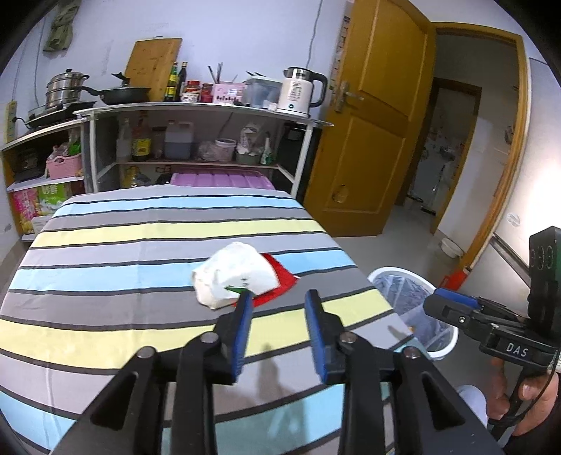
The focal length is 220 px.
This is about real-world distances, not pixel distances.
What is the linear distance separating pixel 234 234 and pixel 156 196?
8.21 inches

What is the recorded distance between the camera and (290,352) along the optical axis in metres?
0.200

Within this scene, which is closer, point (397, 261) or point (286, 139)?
point (286, 139)

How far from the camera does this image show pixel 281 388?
0.164 metres

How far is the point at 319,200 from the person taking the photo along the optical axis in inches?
49.47

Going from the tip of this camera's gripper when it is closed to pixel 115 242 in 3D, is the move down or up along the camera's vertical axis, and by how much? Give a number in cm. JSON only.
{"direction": "up", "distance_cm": 3.2}

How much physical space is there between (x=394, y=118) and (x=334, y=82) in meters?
0.483

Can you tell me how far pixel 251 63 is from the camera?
964mm

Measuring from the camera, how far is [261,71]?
1.012m

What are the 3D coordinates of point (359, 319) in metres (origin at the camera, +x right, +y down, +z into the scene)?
(0.107, 0.103, 0.252)

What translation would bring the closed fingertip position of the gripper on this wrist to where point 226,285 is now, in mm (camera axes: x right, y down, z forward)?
(-55, 14, 96)

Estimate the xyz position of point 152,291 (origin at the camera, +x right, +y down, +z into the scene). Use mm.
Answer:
(-148, 61, 220)

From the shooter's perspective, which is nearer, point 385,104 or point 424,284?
point 424,284

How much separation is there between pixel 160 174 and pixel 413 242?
2.158 metres

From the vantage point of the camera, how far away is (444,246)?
1.783 m

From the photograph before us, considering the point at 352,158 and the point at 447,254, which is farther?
the point at 447,254

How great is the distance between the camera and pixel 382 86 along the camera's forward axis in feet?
2.956

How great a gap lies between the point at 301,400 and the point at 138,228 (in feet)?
1.116

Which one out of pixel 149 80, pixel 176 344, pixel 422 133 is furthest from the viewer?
pixel 422 133

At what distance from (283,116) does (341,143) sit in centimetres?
37.7

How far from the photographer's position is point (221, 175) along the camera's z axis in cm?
113.5

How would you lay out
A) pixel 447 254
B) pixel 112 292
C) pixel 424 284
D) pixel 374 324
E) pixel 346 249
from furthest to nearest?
pixel 447 254 → pixel 346 249 → pixel 424 284 → pixel 374 324 → pixel 112 292

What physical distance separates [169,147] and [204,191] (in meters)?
0.773

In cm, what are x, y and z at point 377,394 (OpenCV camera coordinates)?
(3.0, 4.6, 4.7)

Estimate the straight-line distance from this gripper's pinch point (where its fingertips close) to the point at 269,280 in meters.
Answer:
0.117

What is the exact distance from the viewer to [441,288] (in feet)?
0.587

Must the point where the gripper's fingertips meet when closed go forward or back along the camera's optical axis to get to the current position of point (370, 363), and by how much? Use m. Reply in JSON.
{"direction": "back", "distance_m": 0.070}
